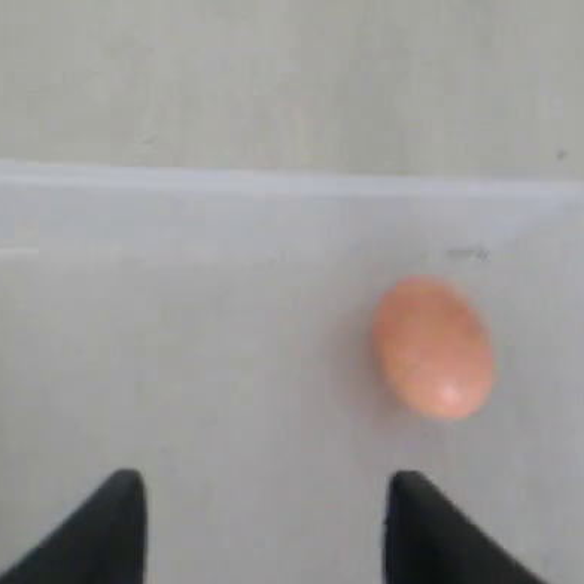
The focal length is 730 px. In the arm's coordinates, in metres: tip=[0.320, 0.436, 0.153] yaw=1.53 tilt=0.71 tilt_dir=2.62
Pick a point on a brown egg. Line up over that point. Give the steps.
Brown egg: at (434, 350)
Going straight down, the gripper lands at: (104, 518)
Error right in the image ≈ 0.111 m
Error up in the image ≈ 0.063 m
Image right, in the arm's axes = (cos(yaw), sin(yaw)) = (cos(1.53), sin(1.53)) = (0.041, 0.999)
Image up, in the arm's axes = (-sin(yaw), cos(yaw)) = (-0.999, 0.041)
Move = error right × image right + error up × image up = 0.111 × (0.041, 0.999) + 0.063 × (-0.999, 0.041) = (-0.058, 0.113) m
Target = tip + move = (0.320, 0.436) + (-0.058, 0.113) = (0.262, 0.549) m
Distance to move = √((-0.058)² + 0.113²) = 0.127 m
Already lined up (within 0.02 m)? 0.127 ≥ 0.02, so no
